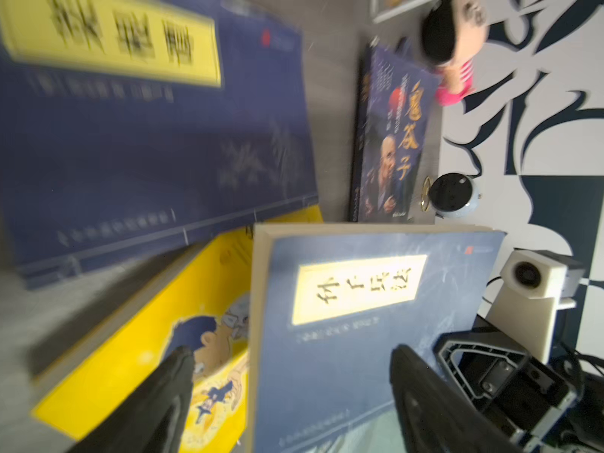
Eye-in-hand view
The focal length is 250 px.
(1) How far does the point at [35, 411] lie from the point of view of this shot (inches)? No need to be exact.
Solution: Approx. 4 in
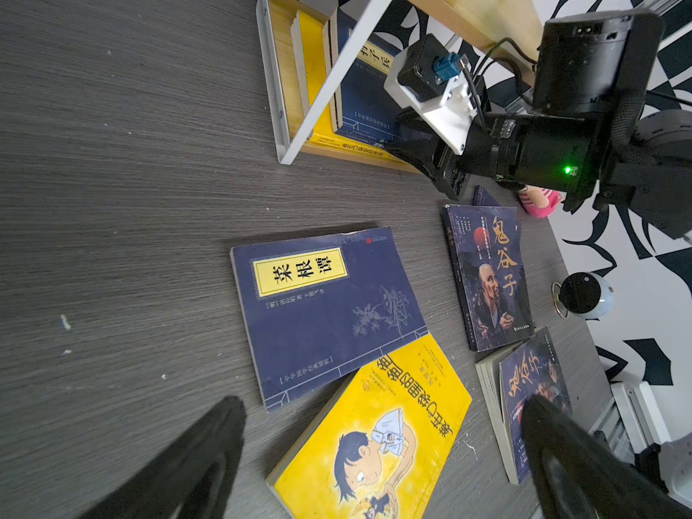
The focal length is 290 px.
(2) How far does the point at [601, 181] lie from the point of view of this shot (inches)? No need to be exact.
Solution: Approx. 8 in
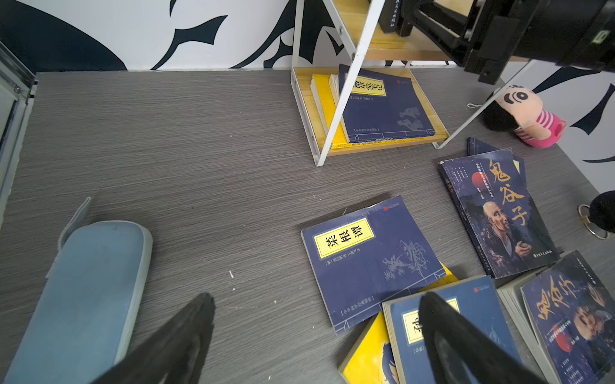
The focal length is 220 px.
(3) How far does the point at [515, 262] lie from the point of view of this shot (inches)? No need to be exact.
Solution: Approx. 14 in
